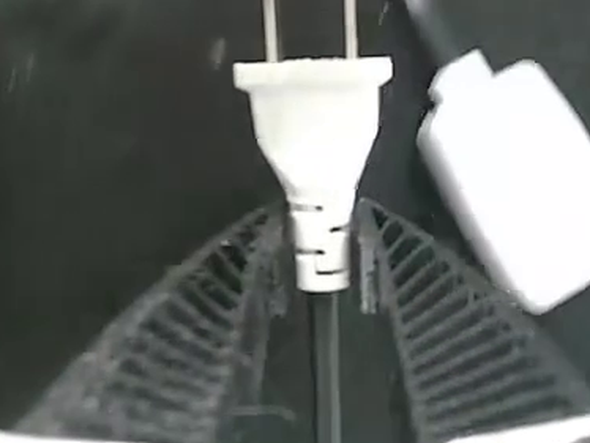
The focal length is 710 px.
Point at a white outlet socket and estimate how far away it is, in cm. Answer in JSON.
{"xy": [529, 183], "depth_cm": 15.3}
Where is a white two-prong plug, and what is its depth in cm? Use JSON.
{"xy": [308, 115], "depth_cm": 11.1}
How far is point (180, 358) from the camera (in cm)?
8.9
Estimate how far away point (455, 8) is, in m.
0.175
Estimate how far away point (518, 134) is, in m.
0.154
